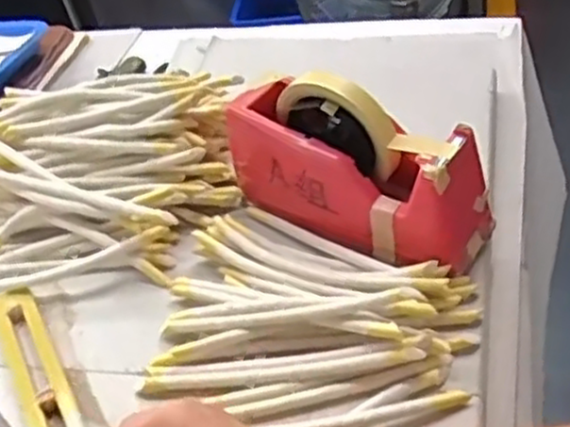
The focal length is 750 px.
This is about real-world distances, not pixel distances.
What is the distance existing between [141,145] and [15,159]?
0.102 metres

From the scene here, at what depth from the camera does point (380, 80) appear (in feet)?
2.642

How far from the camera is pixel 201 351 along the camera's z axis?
1.688 ft

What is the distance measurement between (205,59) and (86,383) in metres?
0.440

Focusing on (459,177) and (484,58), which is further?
(484,58)

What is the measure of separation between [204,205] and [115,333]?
12.5 centimetres

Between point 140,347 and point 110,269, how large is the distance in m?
0.082

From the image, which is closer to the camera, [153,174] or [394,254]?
[394,254]

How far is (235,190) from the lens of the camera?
625mm

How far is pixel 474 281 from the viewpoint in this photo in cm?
51.7

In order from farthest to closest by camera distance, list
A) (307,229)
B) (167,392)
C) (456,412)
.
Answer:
(307,229)
(167,392)
(456,412)

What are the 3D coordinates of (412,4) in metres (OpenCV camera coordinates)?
(0.273, -0.448, 1.572)

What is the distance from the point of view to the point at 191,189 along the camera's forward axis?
1.998ft

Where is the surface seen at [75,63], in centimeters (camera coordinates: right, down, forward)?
(-26.8, -19.4, 99.4)

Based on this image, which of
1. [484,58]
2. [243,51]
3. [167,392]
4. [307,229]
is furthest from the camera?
[243,51]

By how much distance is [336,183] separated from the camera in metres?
0.533

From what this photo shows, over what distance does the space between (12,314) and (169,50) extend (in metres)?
0.427

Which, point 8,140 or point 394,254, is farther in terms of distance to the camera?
point 8,140

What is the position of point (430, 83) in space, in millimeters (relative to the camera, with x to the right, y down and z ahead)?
(155, -139, 786)

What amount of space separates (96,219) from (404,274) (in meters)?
0.251

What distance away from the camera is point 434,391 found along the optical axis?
0.467 metres

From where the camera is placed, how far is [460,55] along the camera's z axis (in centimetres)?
77.4

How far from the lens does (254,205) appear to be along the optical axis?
617mm
